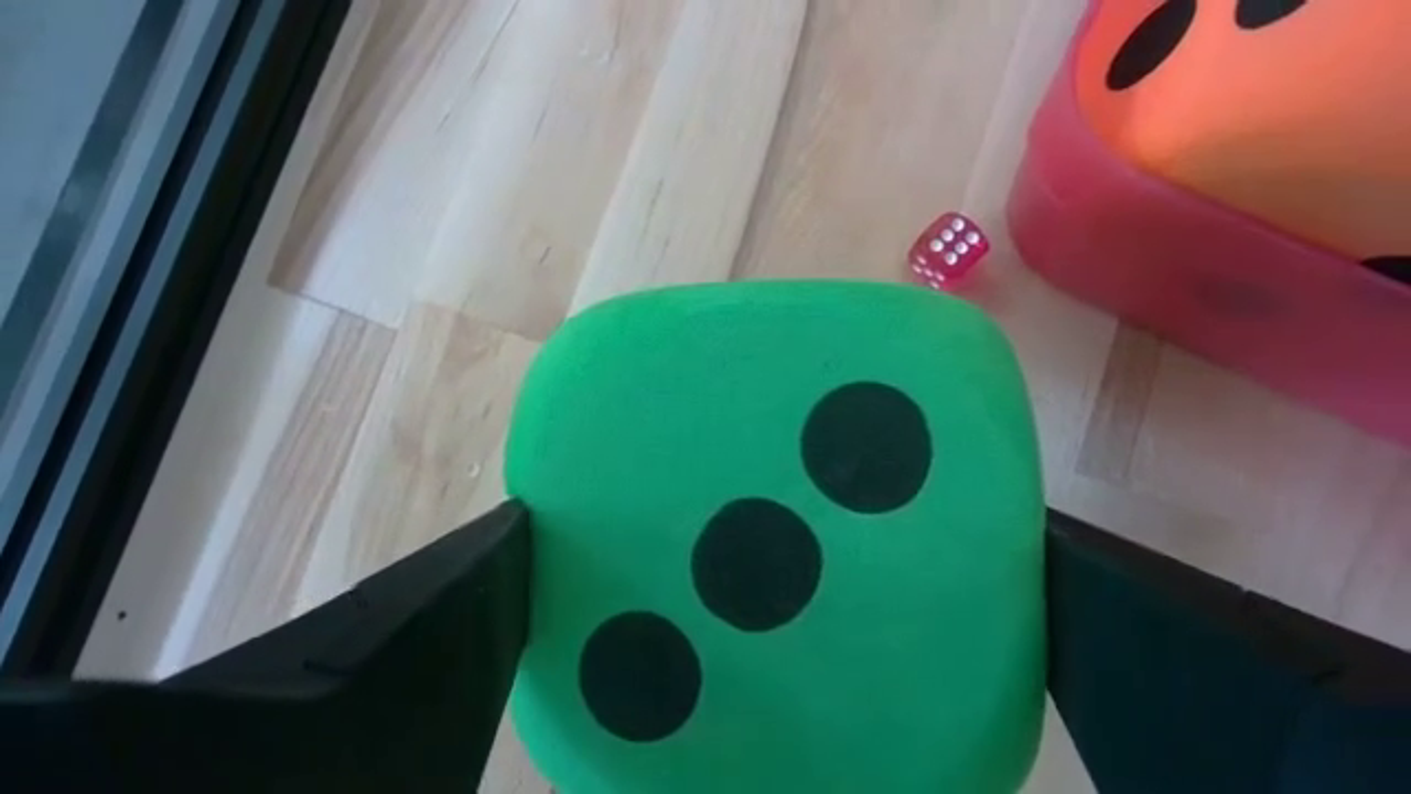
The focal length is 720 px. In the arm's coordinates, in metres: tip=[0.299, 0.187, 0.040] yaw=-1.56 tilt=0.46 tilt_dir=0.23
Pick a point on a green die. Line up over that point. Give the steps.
Green die: at (772, 459)
Where the gripper would land: (777, 527)
Error right in the image ≈ 0.000 m
Error up in the image ≈ 0.010 m
Image right, in the arm's axes = (cos(yaw), sin(yaw)) = (cos(-1.56), sin(-1.56)) = (0.011, -1.000)
Image up, in the arm's axes = (-sin(yaw), cos(yaw)) = (1.000, 0.011)
Move = error right × image right + error up × image up = 0.000 × (0.011, -1.000) + 0.010 × (1.000, 0.011) = (0.010, 0.000) m
New position = tip + move = (0.299, 0.187) + (0.010, 0.000) = (0.309, 0.187) m
Distance to move = √(0.010² + 0.000²) = 0.010 m
Lined up before the move (within 0.02 m)? 0.010 < 0.02, so yes
